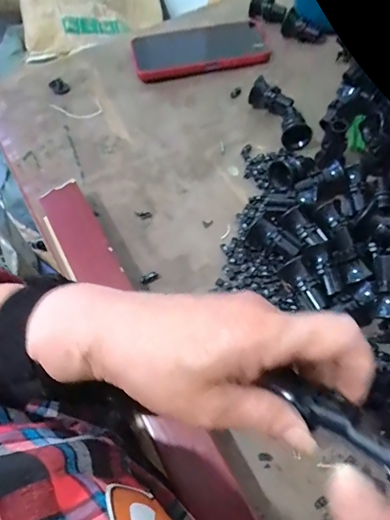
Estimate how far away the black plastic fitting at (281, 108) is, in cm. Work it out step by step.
Edge pixels: (255, 81), (306, 145)
True size across the line of sight ≈ 8.9 cm
Size in the image = sqrt((306 - 255)^2 + (145 - 81)^2) = 82 px
Focal length ≈ 400 px
Distance = focal length * true size / size in the image = 400 * 8.9 / 82 = 43.4 cm
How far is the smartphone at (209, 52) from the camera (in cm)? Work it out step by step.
Edge pixels: (134, 62), (265, 40)
True size across the line of sight ≈ 16.6 cm
Size in the image = sqrt((265 - 134)^2 + (62 - 40)^2) = 133 px
Distance = focal length * true size / size in the image = 400 * 16.6 / 133 = 49.9 cm
